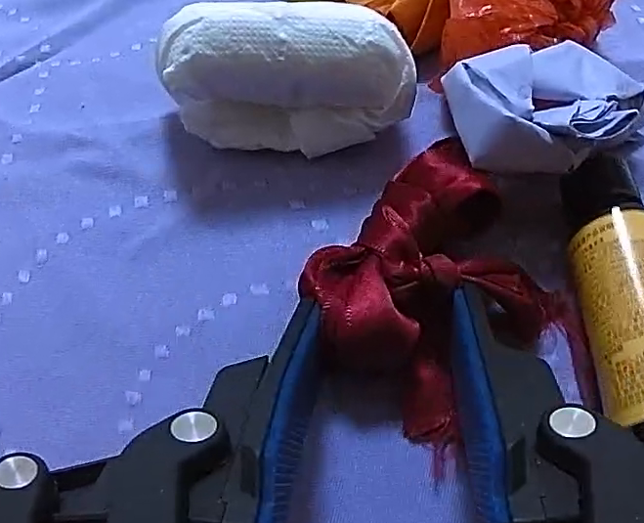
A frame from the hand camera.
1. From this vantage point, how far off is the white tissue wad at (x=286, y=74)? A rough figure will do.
approx. 138mm
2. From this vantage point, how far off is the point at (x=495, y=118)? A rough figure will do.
approx. 120mm
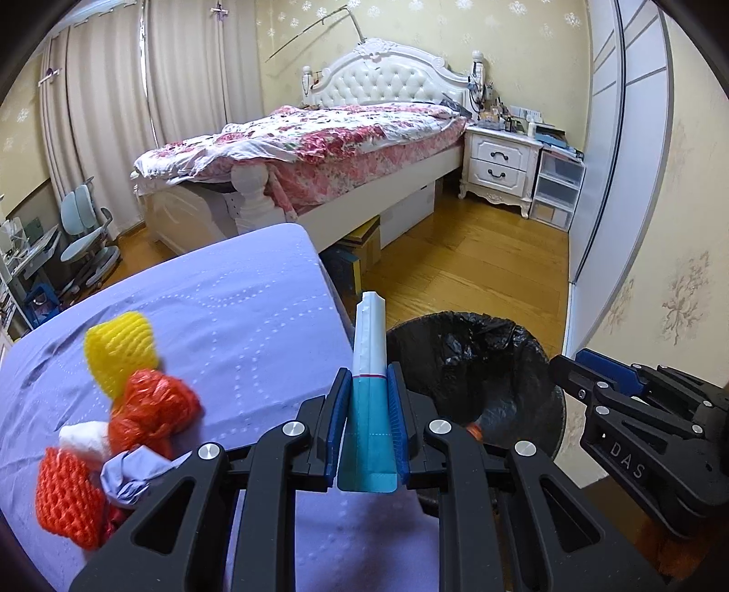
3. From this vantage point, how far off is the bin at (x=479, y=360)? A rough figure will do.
approx. 368mm
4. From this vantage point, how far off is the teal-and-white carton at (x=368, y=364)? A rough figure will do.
approx. 114mm
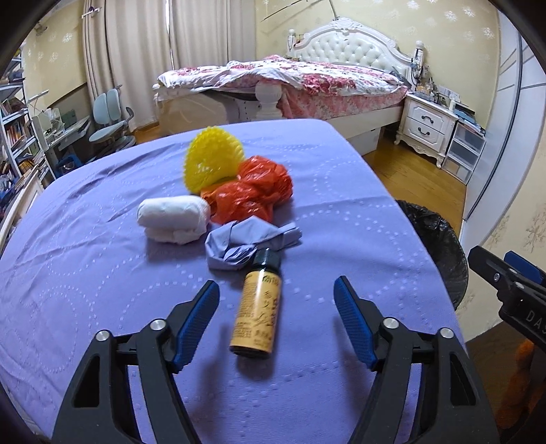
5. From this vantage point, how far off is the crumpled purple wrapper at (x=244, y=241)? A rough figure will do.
approx. 147mm
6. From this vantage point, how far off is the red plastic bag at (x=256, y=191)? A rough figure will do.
approx. 162mm
